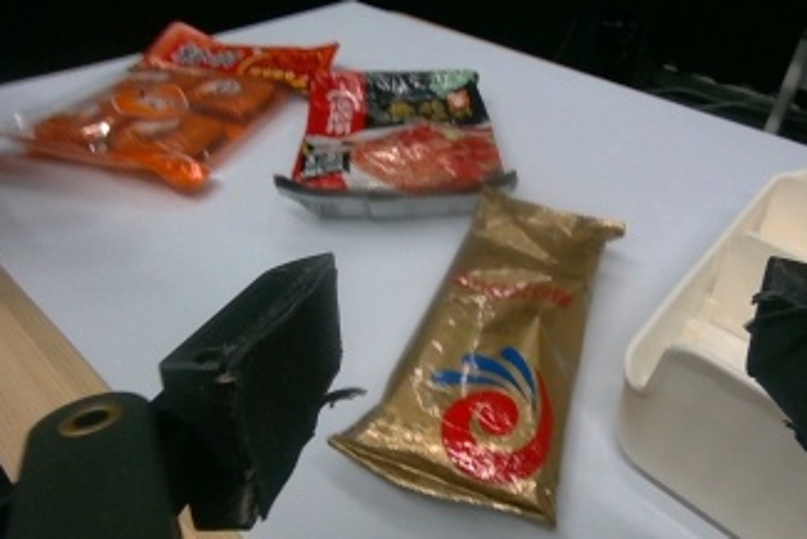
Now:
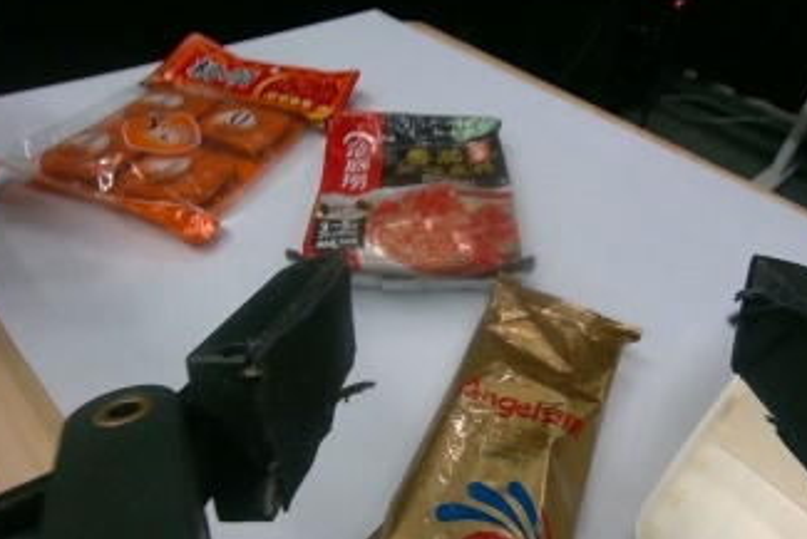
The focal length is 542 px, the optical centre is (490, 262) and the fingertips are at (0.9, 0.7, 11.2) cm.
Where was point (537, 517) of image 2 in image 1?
[530, 373]
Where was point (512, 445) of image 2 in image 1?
[504, 319]
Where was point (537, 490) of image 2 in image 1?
[529, 351]
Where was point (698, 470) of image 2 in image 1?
[688, 337]
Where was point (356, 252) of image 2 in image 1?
[342, 176]
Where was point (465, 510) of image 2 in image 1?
[460, 376]
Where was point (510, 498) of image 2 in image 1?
[503, 361]
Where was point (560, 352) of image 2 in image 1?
[546, 249]
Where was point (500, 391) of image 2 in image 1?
[489, 278]
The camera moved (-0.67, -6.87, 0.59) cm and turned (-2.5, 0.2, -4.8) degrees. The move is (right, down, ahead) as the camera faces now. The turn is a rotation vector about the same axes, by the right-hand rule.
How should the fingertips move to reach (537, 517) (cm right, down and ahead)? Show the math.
Match in image 1: (530, 373)
Lens distortion: small
Corrected for the turn = (530, 373) rotated by (2.5, -0.2, 4.8) degrees = (519, 351)
Shift in y = 351 − 517 = -166 px
Pixels from centre = 351 − 262 = 89 px
Depth = (focal length × move down − pixels from centre × move ahead) / shift = (542 × (-6.87) − 89 × 0.59) / (-166) = (-3723.54 − 52.51) / (-166) = -3776.05 / (-166) = 22.7 cm
Right of the camera = (x − centre x) × depth / focal length = (537 − 490) × 22.7 / 542 = 2.0 cm
Down from the camera = (y − centre y) × depth / focal length = (517 − 262) × 22.7 / 542 = 10.7 cm
From the fingertips = (right, down, depth) − fingertips = (2.0, 10.7, 22.7) − (0.9, 0.7, 11.2) = (1.1, 10.0, 11.5) cm
Between the fingers? no
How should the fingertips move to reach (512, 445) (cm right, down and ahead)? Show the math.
Match in image 1: (504, 319)
Lens distortion: small
Corrected for the turn = (504, 319) rotated by (2.5, -0.2, 4.8) degrees = (498, 296)
Shift in y = 296 − 445 = -149 px
Pixels from centre = 296 − 262 = 34 px
Depth = (focal length × move down − pixels from centre × move ahead) / shift = (542 × (-6.87) − 34 × 0.59) / (-149) = (-3723.54 − 20.06) / (-149) = -3743.6 / (-149) = 25.1 cm
Right of the camera = (x − centre x) × depth / focal length = (512 − 490) × 25.1 / 542 = 1.0 cm
Down from the camera = (y − centre y) × depth / focal length = (445 − 262) × 25.1 / 542 = 8.5 cm
From the fingertips = (right, down, depth) − fingertips = (1.0, 8.5, 25.1) − (0.9, 0.7, 11.2) = (0.1, 7.8, 13.9) cm
Between the fingers? no
